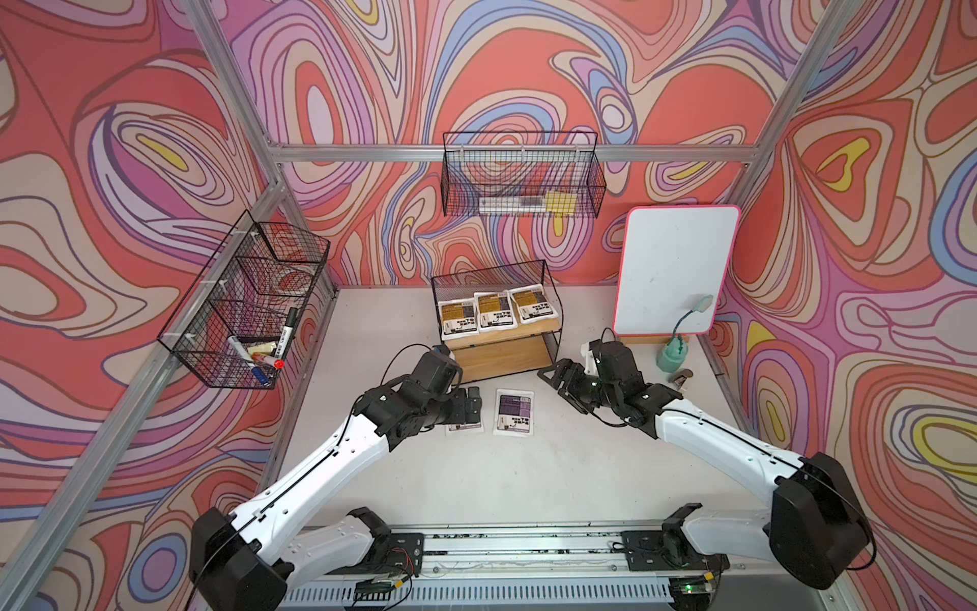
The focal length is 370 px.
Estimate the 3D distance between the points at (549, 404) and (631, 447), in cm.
21.6
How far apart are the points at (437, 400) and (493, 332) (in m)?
0.301
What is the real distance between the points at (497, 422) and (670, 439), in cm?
44.3
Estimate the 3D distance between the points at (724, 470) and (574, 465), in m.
0.407
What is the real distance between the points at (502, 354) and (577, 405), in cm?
33.0
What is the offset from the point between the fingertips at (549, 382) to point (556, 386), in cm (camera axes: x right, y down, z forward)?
0.2, -0.6, -9.0
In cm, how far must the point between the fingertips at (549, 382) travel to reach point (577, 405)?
9.5
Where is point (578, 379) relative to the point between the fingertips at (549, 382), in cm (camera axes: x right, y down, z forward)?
4.4, -2.2, -9.0
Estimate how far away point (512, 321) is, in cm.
90.9
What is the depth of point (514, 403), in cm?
95.2
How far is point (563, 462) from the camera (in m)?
0.874
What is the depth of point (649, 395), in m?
0.618
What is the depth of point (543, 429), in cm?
91.7
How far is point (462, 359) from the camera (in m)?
1.036
